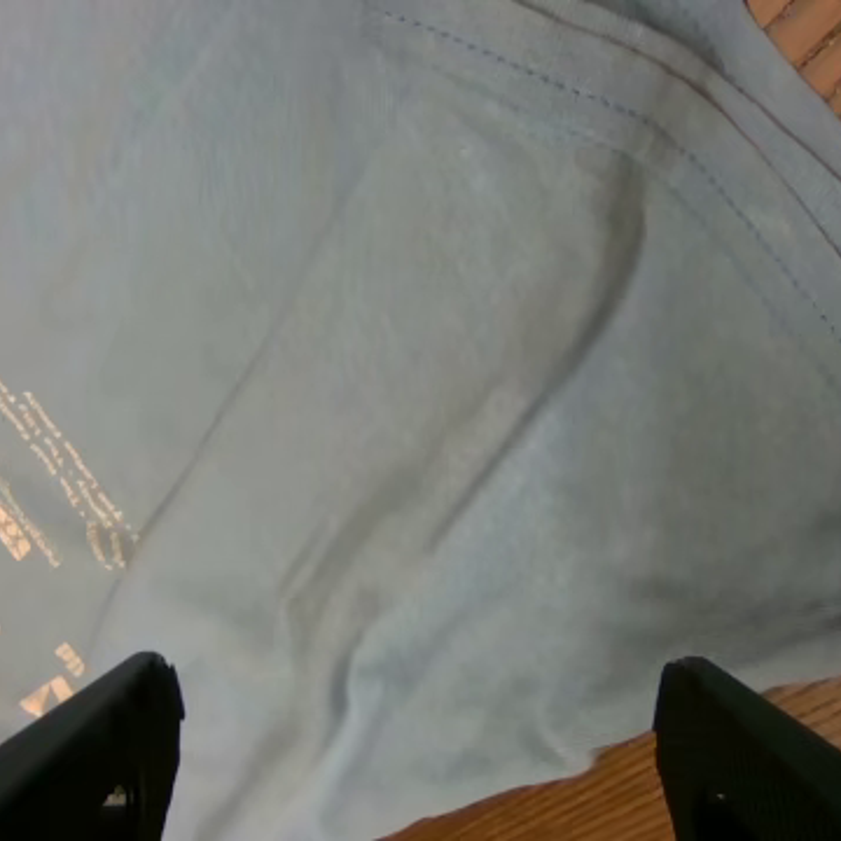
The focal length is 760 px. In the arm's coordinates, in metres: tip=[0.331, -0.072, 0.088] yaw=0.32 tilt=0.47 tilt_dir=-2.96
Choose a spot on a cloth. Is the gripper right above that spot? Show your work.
Cloth: at (400, 358)
Going straight down, the gripper lands at: (610, 432)
Offset right in the image ~ -0.057 m
Offset up in the image ~ 0.009 m
Image right, in the arm's axes = (cos(yaw), sin(yaw)) = (cos(0.32), sin(0.32)) = (0.949, 0.315)
Image up, in the arm's axes = (-sin(yaw), cos(yaw)) = (-0.315, 0.949)
Move = offset right * image right + offset up * image up = -0.057 * (0.949, 0.315) + 0.009 * (-0.315, 0.949) = (-0.057, -0.009) m
Target = tip + move = (0.331, -0.072) + (-0.057, -0.009) = (0.274, -0.081) m
Distance to move = sqrt((-0.057)**2 + (-0.009)**2) = 0.058 m
Lined up (within 0.02 m)? 0.058 >= 0.02, so no
